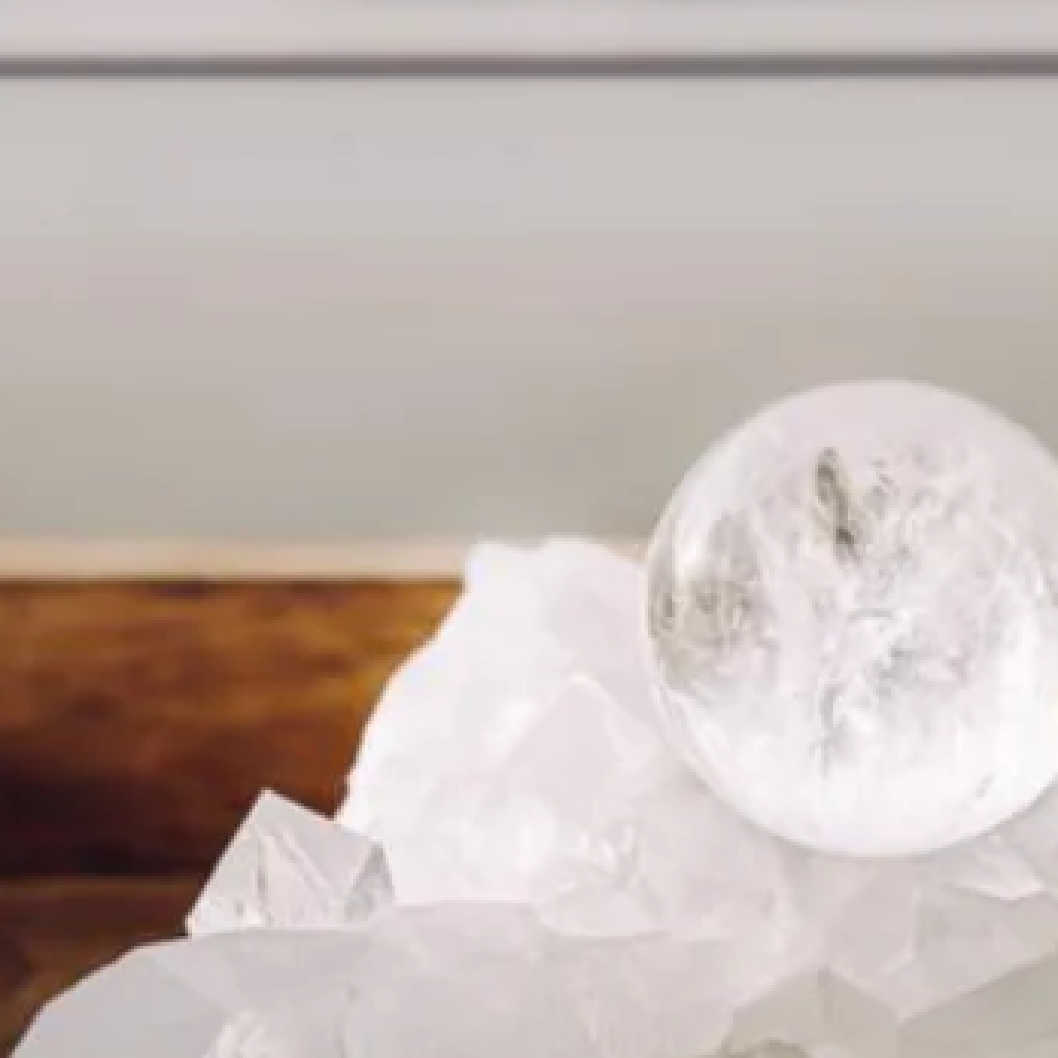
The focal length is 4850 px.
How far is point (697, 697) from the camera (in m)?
0.583
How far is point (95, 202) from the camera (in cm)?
68.3
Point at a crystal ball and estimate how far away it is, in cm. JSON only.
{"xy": [880, 618], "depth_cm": 57.9}
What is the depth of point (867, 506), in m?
0.580
